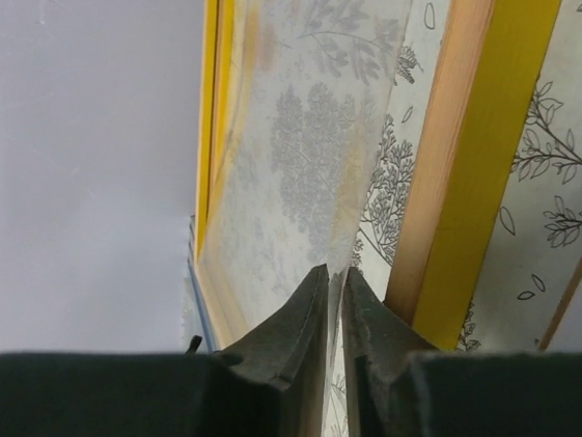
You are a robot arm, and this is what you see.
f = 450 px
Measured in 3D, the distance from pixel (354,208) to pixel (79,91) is 38.9 centimeters.
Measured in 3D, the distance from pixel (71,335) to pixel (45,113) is 32.2 centimeters.
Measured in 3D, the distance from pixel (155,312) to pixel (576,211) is 64.8 centimeters.
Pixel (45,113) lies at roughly 47.4 centimeters from the camera.
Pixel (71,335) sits 64.7 centimeters from the camera.
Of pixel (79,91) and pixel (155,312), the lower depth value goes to pixel (79,91).
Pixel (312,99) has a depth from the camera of 22.6 centimeters.
